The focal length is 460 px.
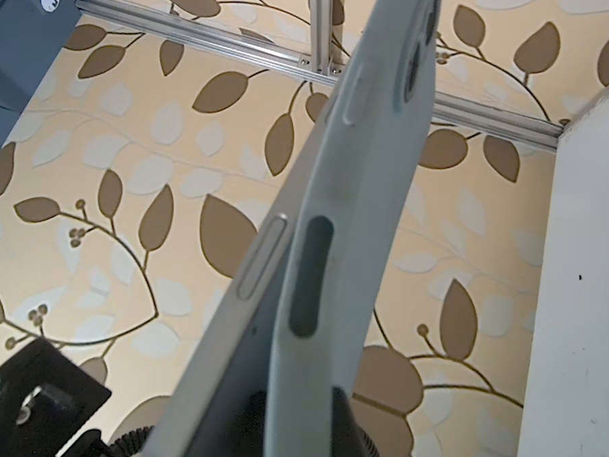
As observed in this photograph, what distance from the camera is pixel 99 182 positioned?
2.675ft

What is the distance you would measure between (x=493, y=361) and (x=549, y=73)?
0.413 m

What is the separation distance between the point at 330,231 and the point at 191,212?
2.431 ft

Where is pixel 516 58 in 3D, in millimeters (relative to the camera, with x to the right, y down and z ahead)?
(315, -239, 655)

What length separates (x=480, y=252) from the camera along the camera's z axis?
769mm

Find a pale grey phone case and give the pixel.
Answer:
[377, 153]

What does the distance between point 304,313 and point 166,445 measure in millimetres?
29

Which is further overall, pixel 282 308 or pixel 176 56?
pixel 176 56

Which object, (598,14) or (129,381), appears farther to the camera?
(129,381)

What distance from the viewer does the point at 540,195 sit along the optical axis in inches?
30.98

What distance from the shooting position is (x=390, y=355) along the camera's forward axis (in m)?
0.737

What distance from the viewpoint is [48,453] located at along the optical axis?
7.38 inches

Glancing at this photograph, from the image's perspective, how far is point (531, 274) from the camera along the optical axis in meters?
0.758

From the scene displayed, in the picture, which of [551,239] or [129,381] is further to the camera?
[129,381]

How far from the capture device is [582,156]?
63.8cm

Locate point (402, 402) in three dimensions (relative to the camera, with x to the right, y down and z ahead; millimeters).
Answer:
(146, 233, 723)

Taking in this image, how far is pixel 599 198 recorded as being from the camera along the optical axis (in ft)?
1.854

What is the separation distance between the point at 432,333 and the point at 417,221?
0.167 m
